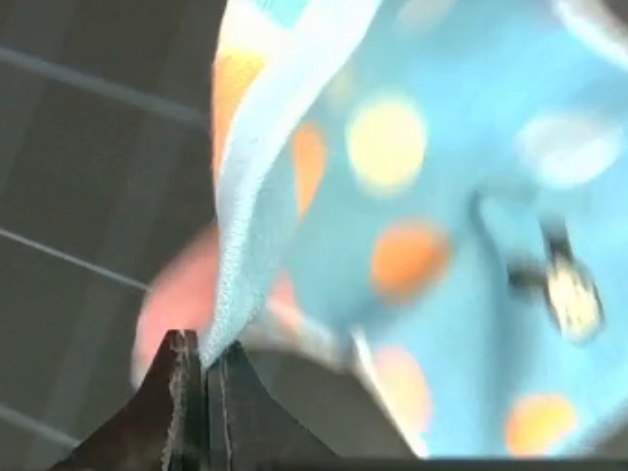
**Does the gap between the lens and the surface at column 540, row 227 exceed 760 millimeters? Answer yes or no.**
No

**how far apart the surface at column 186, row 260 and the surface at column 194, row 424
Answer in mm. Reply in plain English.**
In the real scene, the surface at column 186, row 260 and the surface at column 194, row 424 are separated by 339 millimeters, point to point.

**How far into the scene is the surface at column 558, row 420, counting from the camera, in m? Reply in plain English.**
Measured from the camera, the surface at column 558, row 420 is 0.387 meters away.

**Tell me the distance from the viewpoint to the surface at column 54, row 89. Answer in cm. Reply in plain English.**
The surface at column 54, row 89 has a depth from the camera of 44.6 centimeters.

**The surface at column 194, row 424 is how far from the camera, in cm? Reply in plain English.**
Measured from the camera, the surface at column 194, row 424 is 9.5 centimeters away.

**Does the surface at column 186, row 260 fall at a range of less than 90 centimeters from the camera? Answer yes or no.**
Yes

